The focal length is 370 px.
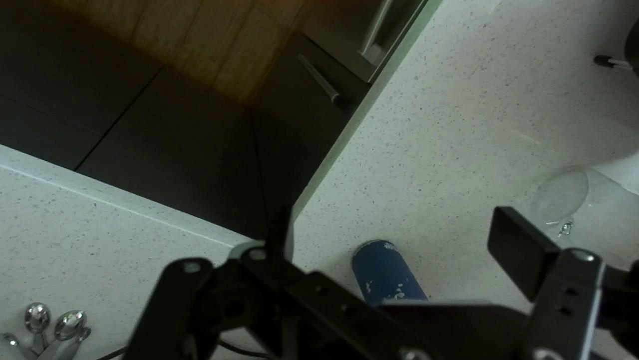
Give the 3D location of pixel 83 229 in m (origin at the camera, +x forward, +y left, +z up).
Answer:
(0.375, 0.243, -0.049)

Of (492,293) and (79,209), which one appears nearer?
(79,209)

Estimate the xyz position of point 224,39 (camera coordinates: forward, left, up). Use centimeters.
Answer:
(108.4, 28.7, 42.1)

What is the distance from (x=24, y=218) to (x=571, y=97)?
54.8 cm

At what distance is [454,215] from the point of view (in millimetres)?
404

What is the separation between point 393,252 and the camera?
0.405 metres

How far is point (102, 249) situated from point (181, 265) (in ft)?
1.128

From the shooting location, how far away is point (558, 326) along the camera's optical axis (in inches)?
3.13

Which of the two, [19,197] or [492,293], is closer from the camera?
[19,197]

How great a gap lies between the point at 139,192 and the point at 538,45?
425 millimetres

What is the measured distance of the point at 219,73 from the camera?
1.122 meters

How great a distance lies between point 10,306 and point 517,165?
1.860 ft

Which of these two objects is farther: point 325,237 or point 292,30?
point 292,30

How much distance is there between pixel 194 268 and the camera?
4.24 inches

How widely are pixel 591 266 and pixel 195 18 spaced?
3.753ft

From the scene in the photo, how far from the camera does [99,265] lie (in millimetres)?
397

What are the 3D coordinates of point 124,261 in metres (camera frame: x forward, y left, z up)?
(0.401, 0.216, -0.088)

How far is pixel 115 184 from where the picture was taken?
39.4cm

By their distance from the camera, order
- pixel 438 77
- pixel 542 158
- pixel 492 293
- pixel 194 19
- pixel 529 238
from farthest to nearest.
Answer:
pixel 194 19
pixel 492 293
pixel 542 158
pixel 438 77
pixel 529 238

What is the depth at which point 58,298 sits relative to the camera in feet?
1.335

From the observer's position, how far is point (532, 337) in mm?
75

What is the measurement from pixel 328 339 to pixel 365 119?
0.886ft

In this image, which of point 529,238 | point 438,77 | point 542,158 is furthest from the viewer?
point 542,158
